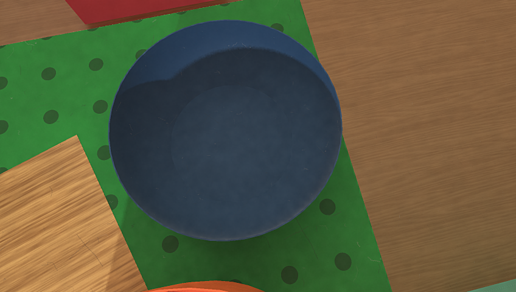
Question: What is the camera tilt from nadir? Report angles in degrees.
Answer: 15°.

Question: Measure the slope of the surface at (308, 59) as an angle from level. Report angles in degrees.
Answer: 87°.

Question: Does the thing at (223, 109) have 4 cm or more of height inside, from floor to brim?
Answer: Yes.

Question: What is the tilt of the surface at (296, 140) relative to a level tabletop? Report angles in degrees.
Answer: 37°.

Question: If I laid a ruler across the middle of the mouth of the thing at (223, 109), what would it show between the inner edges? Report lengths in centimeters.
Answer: 19 cm.

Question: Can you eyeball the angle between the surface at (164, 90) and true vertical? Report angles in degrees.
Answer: 40°.

